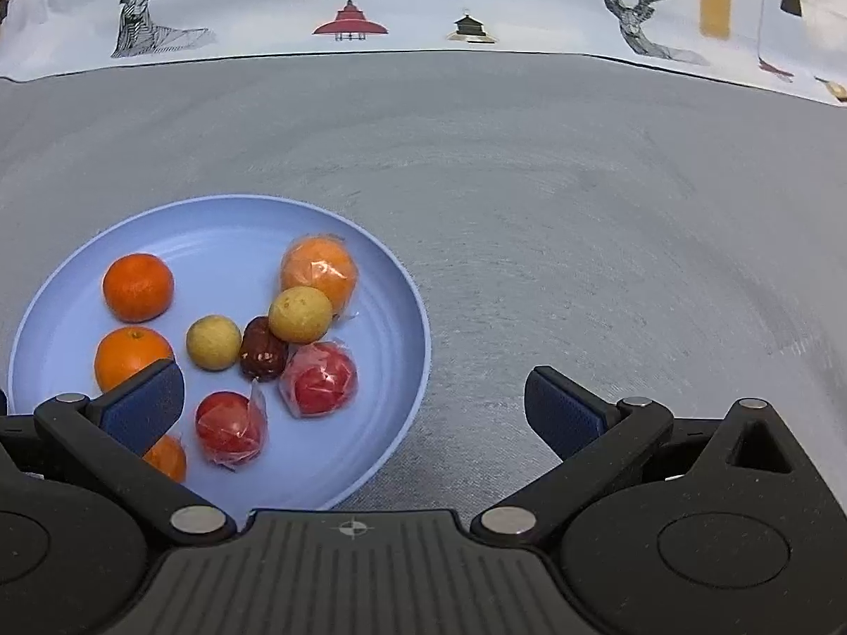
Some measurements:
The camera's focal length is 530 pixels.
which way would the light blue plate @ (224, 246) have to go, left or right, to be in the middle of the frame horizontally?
right

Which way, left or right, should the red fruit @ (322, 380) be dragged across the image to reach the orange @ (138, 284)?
left

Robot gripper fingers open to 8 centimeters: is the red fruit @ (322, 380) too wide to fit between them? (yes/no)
no

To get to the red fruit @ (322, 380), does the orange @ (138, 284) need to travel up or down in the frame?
down

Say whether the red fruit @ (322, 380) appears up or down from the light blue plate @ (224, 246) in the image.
down

